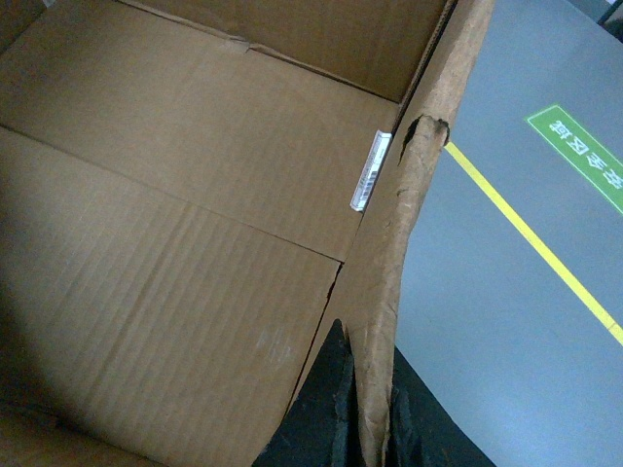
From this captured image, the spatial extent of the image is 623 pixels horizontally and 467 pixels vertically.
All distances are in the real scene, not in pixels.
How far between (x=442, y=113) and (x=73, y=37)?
0.33 m

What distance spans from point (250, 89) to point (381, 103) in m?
0.10

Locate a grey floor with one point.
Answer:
(487, 322)

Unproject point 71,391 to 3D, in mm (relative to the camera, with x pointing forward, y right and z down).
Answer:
(225, -143, 87)

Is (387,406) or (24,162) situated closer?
(387,406)

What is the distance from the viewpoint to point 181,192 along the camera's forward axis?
0.27 m

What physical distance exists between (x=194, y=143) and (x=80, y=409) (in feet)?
0.61

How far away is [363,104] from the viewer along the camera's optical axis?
0.31 m

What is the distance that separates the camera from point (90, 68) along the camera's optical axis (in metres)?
0.29

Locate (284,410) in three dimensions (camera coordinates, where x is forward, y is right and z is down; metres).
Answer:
(0.235, -0.020, 0.102)

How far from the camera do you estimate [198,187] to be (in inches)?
10.75

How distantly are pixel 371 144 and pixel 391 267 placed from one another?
0.23 meters

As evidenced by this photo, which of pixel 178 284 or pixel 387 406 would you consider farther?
pixel 178 284

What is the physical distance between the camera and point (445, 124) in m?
0.09

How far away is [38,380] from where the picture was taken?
22.5 centimetres

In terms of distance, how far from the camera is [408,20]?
0.797ft

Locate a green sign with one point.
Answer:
[584,157]

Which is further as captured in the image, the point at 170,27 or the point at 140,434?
the point at 170,27

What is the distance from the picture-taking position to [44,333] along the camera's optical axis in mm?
233
